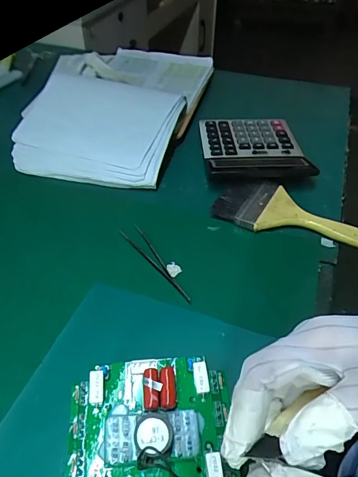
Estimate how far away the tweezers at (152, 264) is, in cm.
42.2
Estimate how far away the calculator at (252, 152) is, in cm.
55.8
